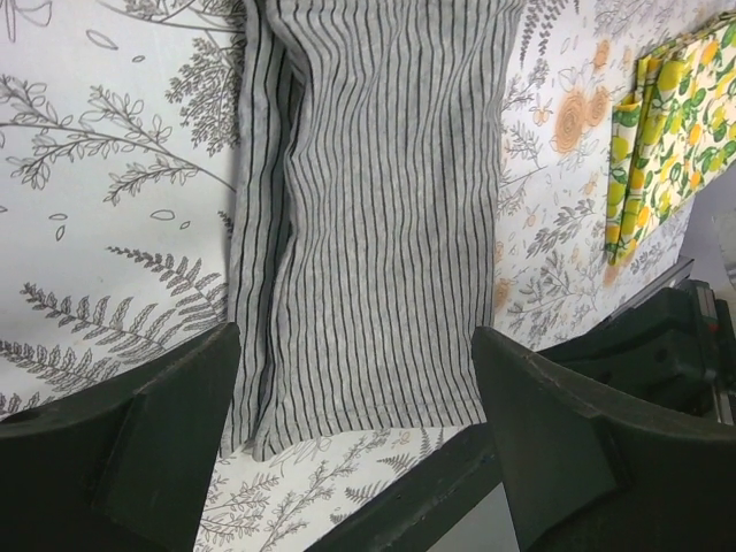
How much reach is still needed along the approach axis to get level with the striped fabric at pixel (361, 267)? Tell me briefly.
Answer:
7.9cm along the approach axis.
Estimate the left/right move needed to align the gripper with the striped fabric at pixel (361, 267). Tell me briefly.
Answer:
0.2cm right to line up with the striped fabric at pixel (361, 267).
